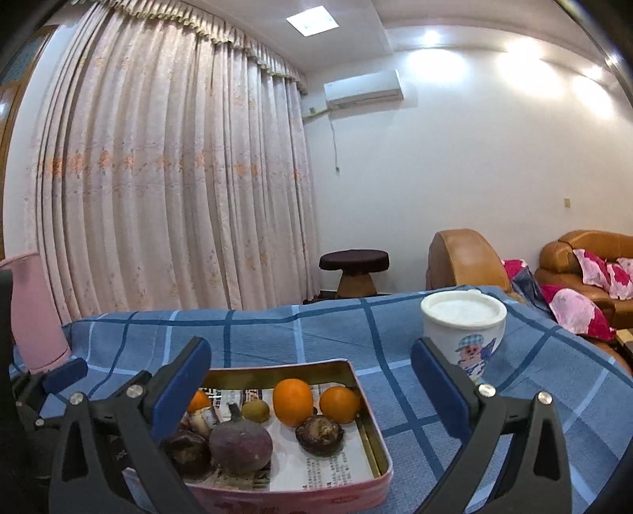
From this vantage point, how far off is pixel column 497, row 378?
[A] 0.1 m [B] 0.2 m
B
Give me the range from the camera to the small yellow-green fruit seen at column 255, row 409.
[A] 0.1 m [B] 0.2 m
B
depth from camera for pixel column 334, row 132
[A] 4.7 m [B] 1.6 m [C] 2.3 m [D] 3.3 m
C
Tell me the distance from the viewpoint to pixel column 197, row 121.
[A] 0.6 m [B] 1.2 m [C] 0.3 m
B
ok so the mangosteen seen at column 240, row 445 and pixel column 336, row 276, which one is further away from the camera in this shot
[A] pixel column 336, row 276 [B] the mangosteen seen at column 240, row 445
A
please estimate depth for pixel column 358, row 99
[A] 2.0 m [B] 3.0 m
A
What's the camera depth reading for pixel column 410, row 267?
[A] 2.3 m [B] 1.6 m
A
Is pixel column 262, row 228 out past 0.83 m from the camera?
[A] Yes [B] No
A
